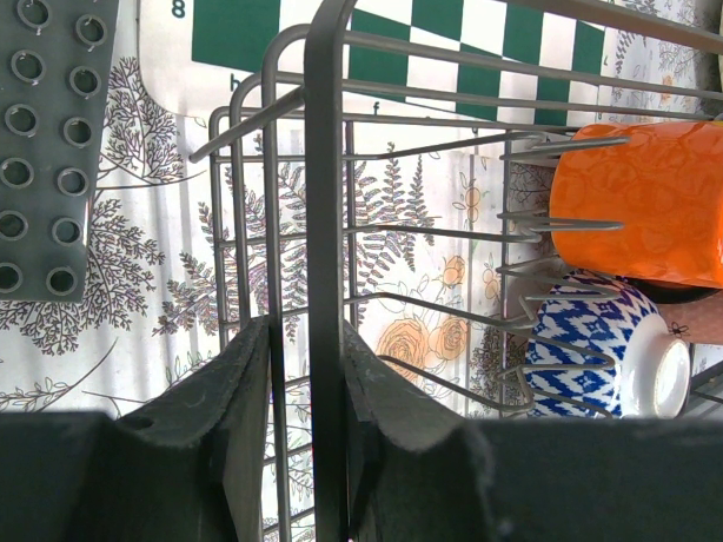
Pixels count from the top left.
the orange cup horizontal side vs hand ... right
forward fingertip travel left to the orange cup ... 10 centimeters
